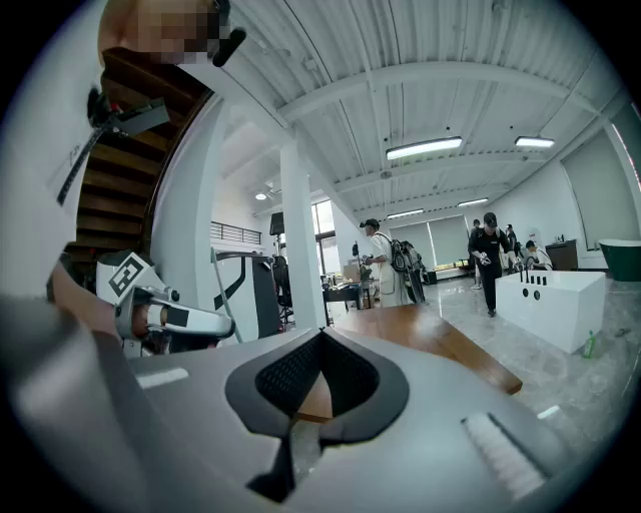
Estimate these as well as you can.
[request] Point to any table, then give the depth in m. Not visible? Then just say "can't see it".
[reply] (421, 331), 0.61 meters
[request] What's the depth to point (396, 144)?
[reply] 1.97 meters
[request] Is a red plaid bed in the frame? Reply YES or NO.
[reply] NO
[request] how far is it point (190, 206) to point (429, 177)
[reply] 4.23 meters
